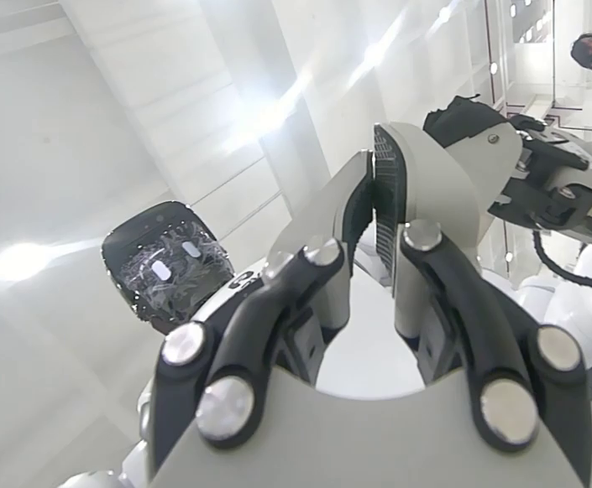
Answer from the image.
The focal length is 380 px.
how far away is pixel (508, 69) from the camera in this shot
6.25 m

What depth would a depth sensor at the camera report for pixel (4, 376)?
4.19 m

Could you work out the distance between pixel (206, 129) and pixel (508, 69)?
6.00 m

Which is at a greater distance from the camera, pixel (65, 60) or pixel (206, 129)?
pixel (206, 129)

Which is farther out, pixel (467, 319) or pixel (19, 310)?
pixel (19, 310)

